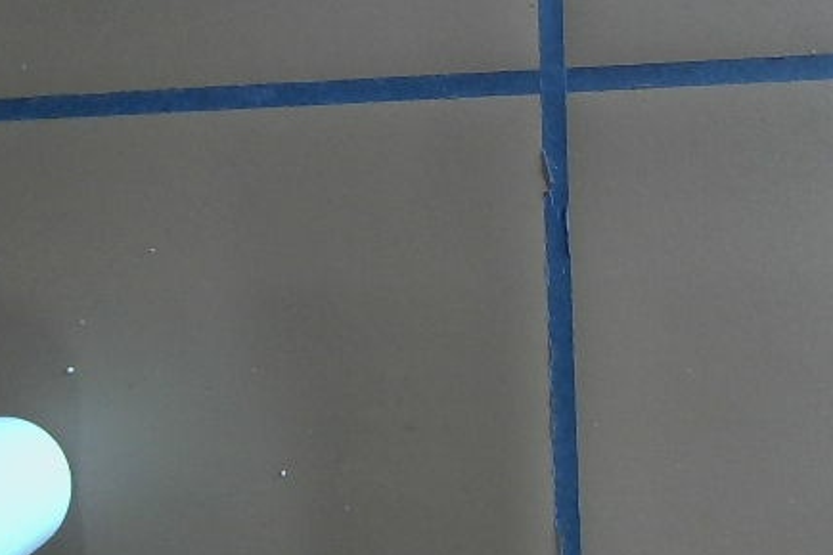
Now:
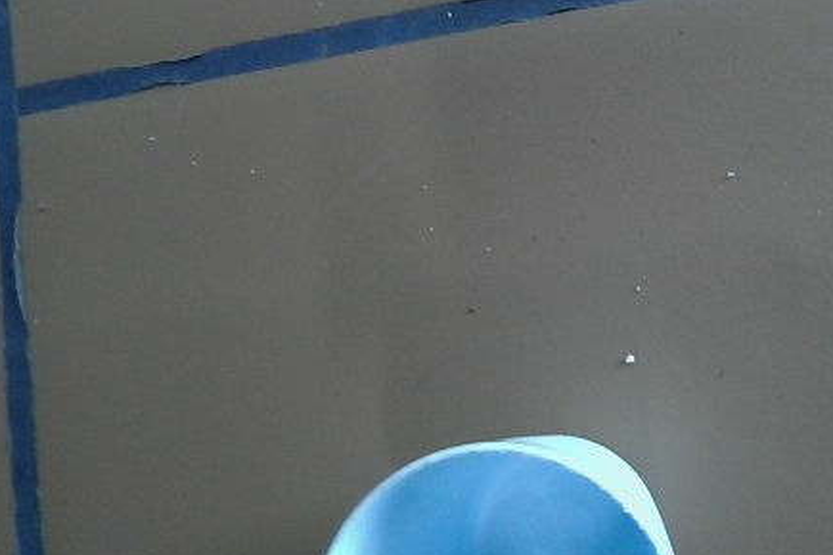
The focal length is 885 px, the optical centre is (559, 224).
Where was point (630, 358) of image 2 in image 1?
[71, 369]
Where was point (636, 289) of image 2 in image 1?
[80, 322]
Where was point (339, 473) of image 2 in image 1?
out of view
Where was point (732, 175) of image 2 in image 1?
[153, 251]
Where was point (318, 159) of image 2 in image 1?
out of view
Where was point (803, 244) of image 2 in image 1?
[192, 304]
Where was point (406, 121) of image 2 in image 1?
out of view
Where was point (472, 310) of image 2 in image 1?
out of view
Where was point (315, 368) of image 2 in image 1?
out of view
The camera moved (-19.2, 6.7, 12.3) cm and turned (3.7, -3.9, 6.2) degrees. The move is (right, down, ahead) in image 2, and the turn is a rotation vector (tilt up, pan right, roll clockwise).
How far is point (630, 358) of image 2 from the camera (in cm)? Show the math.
In image 1: (71, 369)
Lens distortion: small
Corrected for the turn = (71, 369) rotated by (-3.7, 3.9, -6.2) degrees = (161, 470)
Parallax in x = 161 − 630 = -469 px
Pixels from centre = 161 − 559 = -398 px
Depth = (focal length × move right − pixels from centre × move ahead) / parallax = (885 × (-19.2) − (-398) × 12.3) / (-469) = (-16992 − (-4895.4)) / (-469) = -12096.6 / (-469) = 25.8 cm
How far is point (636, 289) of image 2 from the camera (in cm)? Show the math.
In image 1: (80, 322)
Lens distortion: small
Corrected for the turn = (80, 322) rotated by (-3.7, 3.9, -6.2) degrees = (166, 423)
Parallax in x = 166 − 636 = -470 px
Pixels from centre = 166 − 559 = -393 px
Depth = (focal length × move right − pixels from centre × move ahead) / parallax = (885 × (-19.2) − (-393) × 12.3) / (-470) = (-16992 − (-4833.9)) / (-470) = -12158.1 / (-470) = 25.9 cm
